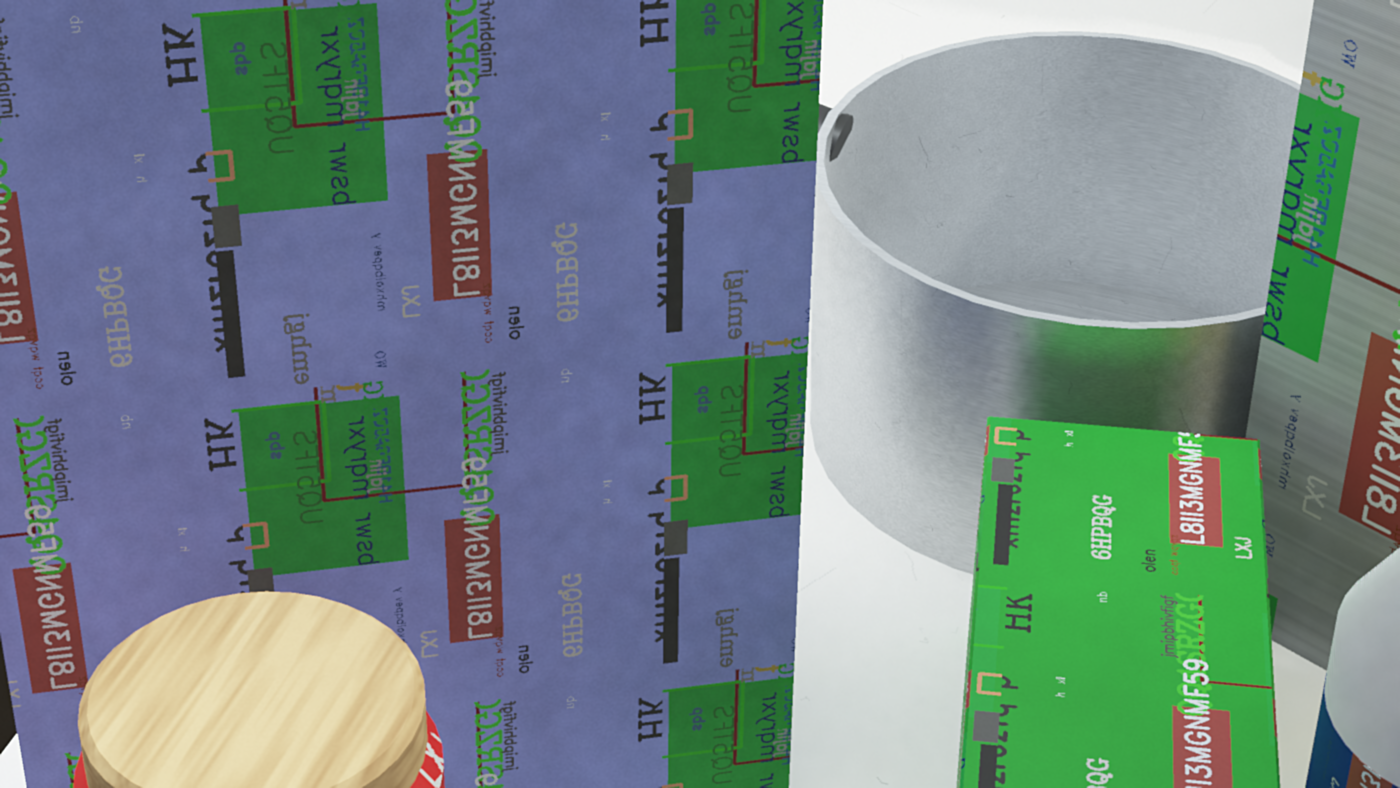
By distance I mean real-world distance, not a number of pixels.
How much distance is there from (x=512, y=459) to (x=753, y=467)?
0.195ft

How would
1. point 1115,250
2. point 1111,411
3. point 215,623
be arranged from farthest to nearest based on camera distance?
point 1115,250, point 1111,411, point 215,623

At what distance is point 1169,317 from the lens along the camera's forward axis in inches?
36.66

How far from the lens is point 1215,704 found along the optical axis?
0.668 metres

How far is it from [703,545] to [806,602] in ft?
0.414

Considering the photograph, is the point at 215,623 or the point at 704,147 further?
the point at 704,147

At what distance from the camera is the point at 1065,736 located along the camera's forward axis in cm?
65.8

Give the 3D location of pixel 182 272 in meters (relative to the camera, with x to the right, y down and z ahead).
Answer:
(-0.113, -0.027, 0.620)

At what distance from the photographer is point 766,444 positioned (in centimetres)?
68.0

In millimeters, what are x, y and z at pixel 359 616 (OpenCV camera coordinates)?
(-70, 46, 582)

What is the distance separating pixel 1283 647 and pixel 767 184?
252mm

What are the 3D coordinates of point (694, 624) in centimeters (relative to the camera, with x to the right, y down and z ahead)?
(-0.1, 5.8, 70.8)

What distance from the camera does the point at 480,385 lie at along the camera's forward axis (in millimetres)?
653

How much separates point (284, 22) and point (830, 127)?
287 millimetres

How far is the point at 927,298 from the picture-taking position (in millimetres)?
781

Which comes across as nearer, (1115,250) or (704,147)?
(704,147)

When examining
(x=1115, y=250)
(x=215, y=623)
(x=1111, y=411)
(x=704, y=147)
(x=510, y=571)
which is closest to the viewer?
(x=215, y=623)

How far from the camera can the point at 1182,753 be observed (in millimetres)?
654

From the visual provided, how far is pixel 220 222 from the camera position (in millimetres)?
615

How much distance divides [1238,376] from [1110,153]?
0.160m

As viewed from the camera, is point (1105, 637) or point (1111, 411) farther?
point (1111, 411)

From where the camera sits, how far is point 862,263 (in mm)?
799

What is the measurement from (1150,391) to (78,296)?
0.304 metres
